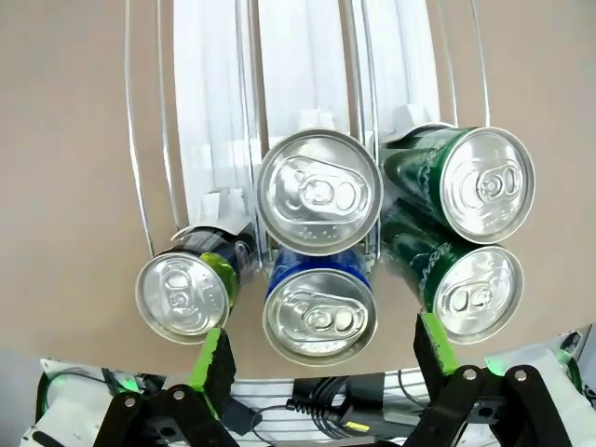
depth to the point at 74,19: 23 cm.
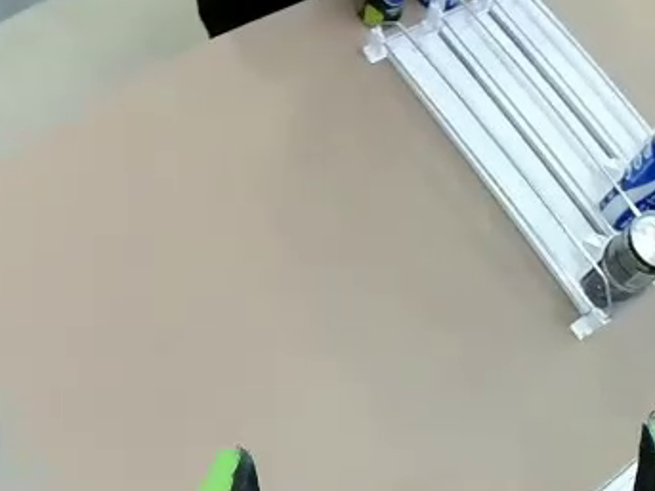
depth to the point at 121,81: 173 cm.
